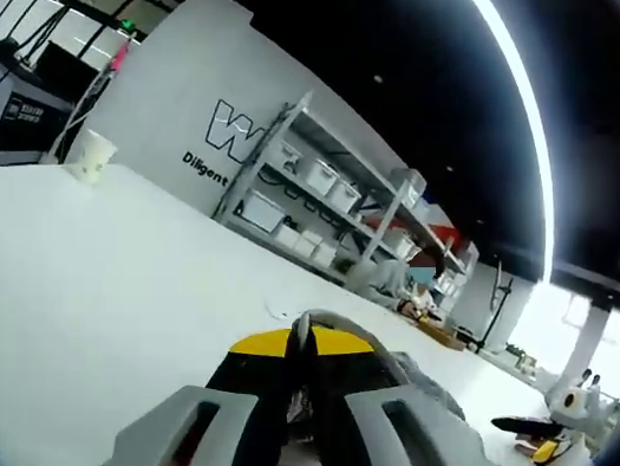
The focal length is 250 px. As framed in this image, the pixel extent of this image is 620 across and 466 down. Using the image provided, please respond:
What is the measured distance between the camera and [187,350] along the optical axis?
174mm

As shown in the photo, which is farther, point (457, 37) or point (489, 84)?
point (489, 84)

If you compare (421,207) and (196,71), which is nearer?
(196,71)

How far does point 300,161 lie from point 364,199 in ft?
4.28

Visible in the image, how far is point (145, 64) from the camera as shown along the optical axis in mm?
1582

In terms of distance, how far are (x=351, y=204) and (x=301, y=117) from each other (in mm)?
969

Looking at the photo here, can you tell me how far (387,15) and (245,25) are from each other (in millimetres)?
1523

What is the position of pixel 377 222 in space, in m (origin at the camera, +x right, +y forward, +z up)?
(0.936, 3.394, 0.133)

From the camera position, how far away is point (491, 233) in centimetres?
398.8

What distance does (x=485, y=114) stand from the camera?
73.03 inches

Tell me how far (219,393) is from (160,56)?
2719 millimetres

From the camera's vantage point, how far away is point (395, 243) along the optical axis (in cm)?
308.8

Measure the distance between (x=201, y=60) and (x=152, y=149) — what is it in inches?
40.23

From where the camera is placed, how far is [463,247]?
4.70 metres

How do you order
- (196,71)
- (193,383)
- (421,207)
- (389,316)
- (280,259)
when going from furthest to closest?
(421,207) → (196,71) → (389,316) → (280,259) → (193,383)

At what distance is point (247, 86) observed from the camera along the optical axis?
225.3cm

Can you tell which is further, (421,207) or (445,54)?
(421,207)

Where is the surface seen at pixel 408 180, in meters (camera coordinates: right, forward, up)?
(1.156, 2.735, 0.601)

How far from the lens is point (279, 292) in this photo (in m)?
0.52

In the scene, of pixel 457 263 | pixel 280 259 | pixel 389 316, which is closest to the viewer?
pixel 280 259

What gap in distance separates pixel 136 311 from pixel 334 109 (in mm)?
3109

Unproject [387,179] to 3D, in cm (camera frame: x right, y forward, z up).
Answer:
(105.9, 321.7, 71.3)

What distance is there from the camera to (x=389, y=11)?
53.58 inches
